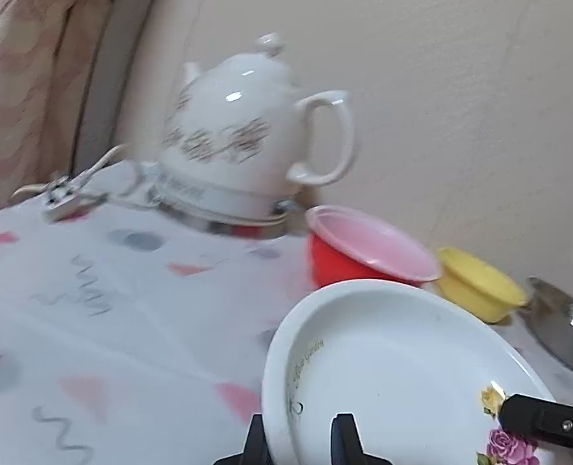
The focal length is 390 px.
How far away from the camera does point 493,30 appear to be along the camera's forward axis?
404 millimetres

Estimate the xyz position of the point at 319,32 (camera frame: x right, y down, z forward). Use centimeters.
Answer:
(3.9, -25.8, 44.9)

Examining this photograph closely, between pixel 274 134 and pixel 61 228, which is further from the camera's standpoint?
pixel 274 134

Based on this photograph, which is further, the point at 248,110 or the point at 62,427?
the point at 248,110

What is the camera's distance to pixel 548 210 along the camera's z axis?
1.492 feet

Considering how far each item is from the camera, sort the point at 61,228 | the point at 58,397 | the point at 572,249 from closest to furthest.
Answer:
1. the point at 58,397
2. the point at 61,228
3. the point at 572,249

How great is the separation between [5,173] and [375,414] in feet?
1.494

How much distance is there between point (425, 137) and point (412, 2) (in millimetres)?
183

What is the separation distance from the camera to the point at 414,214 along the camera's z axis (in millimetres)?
497

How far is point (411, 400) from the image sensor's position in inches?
5.84

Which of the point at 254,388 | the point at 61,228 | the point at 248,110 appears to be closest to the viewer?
the point at 254,388

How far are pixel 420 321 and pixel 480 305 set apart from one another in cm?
22.7

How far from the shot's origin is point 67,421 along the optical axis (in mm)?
130

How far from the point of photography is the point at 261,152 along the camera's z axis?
33.9cm

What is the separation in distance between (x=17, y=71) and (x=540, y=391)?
0.524 m

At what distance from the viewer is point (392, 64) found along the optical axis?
0.446m

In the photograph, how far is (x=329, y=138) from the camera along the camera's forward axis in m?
0.488

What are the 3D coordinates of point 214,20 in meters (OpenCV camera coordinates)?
(-0.095, -0.288, 0.462)

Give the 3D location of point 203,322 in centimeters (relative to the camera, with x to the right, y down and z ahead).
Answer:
(-5.0, 5.3, 22.6)

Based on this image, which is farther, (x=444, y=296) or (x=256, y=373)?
(x=444, y=296)

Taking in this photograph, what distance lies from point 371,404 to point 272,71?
1.025 feet

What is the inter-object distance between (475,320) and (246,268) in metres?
0.186

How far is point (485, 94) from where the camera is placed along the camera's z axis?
1.419 feet
